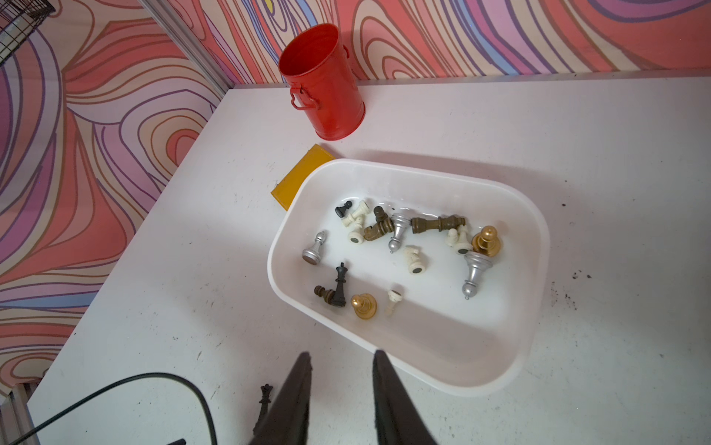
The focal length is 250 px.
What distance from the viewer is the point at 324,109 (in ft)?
1.23

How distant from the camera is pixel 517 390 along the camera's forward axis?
0.688 feet

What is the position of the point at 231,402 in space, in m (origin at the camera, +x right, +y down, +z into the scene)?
(-0.134, 0.202, 0.299)

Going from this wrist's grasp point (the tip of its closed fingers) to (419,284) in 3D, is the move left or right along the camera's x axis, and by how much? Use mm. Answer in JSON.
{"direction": "right", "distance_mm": 83}

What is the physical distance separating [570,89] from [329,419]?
1.473 ft

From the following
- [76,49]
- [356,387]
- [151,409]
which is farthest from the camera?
[76,49]

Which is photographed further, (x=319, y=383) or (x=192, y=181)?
(x=192, y=181)

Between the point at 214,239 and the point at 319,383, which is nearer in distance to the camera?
the point at 319,383

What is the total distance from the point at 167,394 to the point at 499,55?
0.63 meters

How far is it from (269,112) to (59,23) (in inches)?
14.41

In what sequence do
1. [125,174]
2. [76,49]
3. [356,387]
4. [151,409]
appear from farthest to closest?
1. [125,174]
2. [76,49]
3. [151,409]
4. [356,387]

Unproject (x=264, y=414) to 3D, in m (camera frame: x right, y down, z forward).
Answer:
(-0.086, 0.200, 0.276)

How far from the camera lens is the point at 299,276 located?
0.32 metres

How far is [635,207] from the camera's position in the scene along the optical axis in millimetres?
231

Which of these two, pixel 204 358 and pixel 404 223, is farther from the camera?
pixel 204 358

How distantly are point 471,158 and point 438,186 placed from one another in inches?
3.50

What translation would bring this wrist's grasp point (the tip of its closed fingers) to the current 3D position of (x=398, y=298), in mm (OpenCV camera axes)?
(59, 26, 171)

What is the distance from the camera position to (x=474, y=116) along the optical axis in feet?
1.11

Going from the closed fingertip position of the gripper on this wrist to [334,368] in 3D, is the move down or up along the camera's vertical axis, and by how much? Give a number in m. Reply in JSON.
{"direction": "down", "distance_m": 0.099}

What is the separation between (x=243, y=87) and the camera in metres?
0.65

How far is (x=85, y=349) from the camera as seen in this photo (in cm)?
44.2

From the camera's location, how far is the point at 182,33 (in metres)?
0.57

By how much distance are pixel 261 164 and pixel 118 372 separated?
0.39m

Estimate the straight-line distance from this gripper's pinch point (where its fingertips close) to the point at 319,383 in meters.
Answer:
0.21

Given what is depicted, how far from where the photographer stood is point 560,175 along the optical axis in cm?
26.7

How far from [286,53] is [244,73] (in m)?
0.32

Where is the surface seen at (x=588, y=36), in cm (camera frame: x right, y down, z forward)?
(28.8, -20.1, 29.0)
